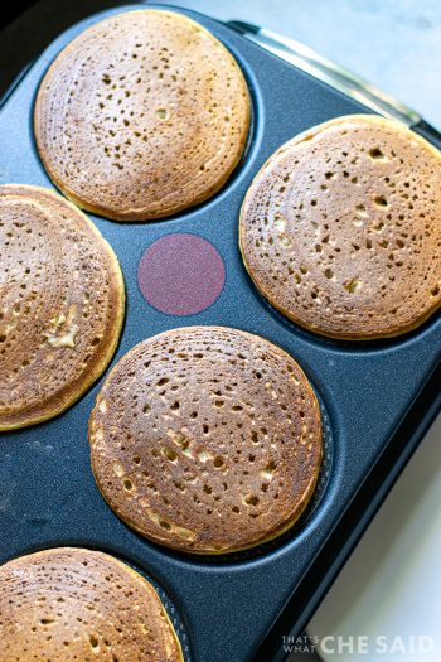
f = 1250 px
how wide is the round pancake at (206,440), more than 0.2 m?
nope
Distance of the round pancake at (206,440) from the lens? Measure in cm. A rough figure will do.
53
